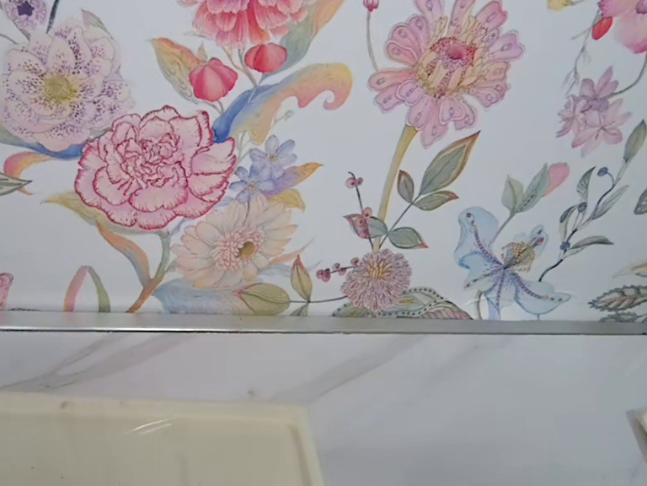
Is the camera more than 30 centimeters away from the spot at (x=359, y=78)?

Yep

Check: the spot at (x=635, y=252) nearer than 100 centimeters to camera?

Yep

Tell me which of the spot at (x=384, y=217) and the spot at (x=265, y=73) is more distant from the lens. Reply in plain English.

Ranking the spot at (x=384, y=217) and the spot at (x=265, y=73) by depth, the farther comes out as the spot at (x=384, y=217).

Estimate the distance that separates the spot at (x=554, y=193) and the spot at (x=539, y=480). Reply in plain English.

As the crow flies, the spot at (x=554, y=193) to the spot at (x=539, y=480) is 30.7 centimeters.

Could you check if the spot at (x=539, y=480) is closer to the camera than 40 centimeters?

Nope

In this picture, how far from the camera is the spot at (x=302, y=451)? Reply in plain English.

The spot at (x=302, y=451) lies at roughly 26.9 centimeters from the camera.

